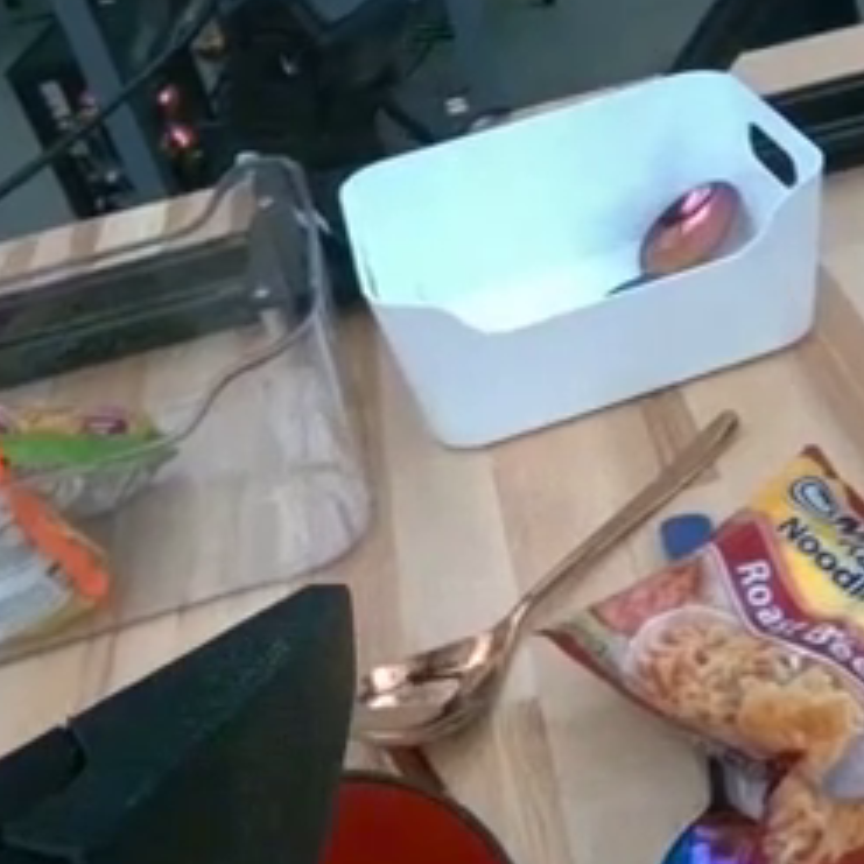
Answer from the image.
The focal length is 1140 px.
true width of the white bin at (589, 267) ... 19 cm.
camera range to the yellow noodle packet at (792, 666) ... 31 cm.
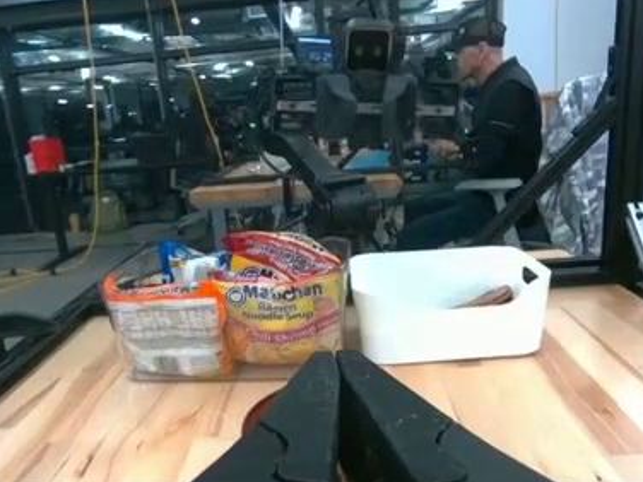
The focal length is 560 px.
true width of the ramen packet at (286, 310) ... 12 cm.
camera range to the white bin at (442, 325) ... 57 cm.
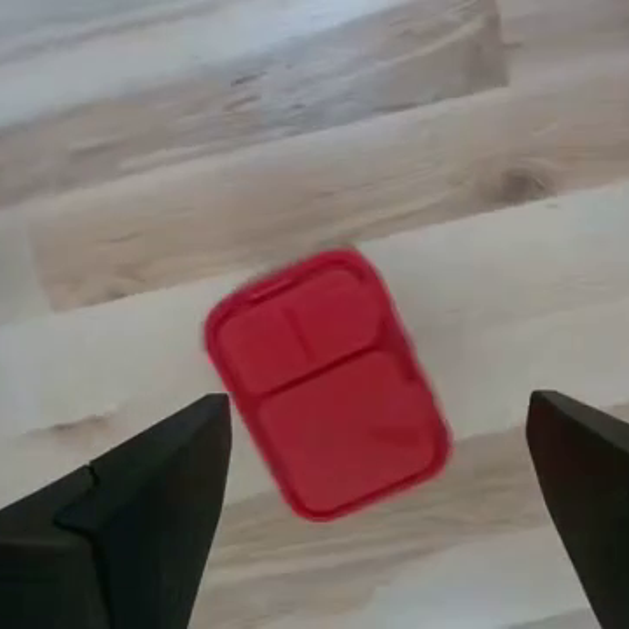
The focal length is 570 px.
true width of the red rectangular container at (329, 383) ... 5 cm.
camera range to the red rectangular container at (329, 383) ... 14 cm.
